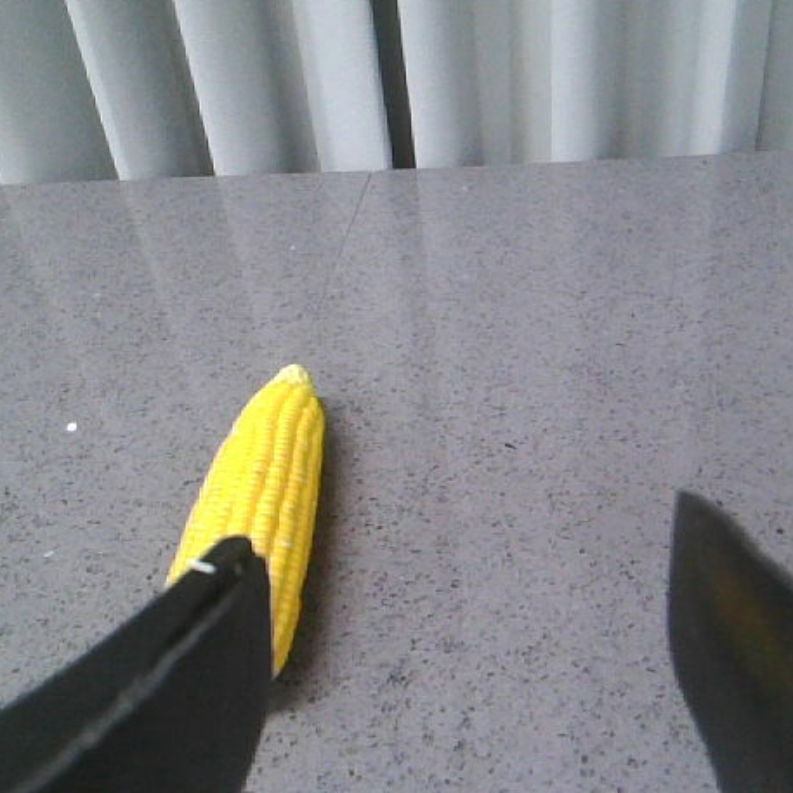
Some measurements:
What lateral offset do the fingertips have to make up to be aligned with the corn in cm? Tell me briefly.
Roughly 8.3 cm left for the corn.

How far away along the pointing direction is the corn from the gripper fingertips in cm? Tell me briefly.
About 20.1 cm, forward only.

